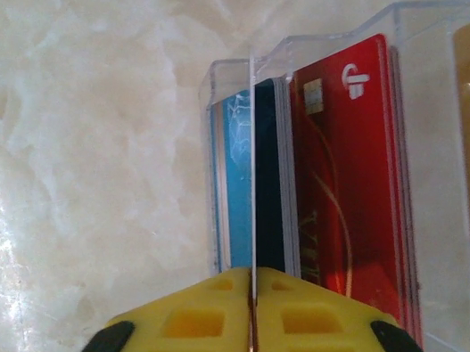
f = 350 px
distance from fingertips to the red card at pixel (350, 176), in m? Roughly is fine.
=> 0.04 m
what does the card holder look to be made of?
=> It looks like clear plastic.
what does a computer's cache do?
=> It keeps frequently used data close at hand so it can be read faster.
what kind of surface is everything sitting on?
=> a glossy cream, marble-look surface
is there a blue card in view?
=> yes, there is
